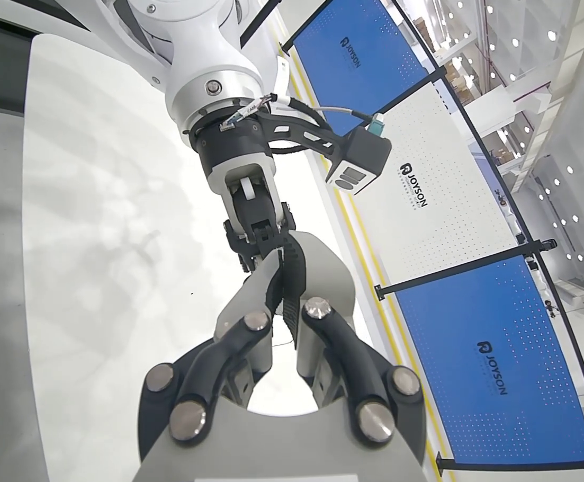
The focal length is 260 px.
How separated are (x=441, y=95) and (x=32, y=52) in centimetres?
182.8

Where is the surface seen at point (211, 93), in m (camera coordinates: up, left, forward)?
(0.104, 0.058, 0.178)

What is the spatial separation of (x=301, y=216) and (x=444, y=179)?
1.295 meters

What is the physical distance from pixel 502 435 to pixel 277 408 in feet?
6.609

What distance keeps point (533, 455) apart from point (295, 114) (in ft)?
7.935

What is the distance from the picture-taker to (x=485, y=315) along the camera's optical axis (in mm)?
1465

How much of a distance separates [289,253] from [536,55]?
621.5 centimetres

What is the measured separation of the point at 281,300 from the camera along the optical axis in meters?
0.115

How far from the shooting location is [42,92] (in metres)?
0.254

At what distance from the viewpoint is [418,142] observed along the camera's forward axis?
1551 mm

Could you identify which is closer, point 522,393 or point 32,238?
point 32,238

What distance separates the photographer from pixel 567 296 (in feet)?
14.486

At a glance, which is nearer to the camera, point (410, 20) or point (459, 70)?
point (410, 20)

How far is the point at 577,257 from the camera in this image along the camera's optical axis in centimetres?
482.8

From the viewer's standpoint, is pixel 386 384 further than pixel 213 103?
No

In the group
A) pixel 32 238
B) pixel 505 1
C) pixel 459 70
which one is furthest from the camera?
pixel 459 70

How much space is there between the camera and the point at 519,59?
4.133 m

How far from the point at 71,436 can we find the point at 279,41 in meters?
2.455

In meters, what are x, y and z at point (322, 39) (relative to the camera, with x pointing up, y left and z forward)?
(1.451, -0.212, 1.782)

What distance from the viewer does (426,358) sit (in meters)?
1.675

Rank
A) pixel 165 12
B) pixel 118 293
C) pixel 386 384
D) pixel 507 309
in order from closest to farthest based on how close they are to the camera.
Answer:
pixel 386 384
pixel 165 12
pixel 118 293
pixel 507 309

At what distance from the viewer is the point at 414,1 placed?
13.479 ft

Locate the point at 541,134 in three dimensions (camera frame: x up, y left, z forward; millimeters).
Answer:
(1927, -4544, 4404)
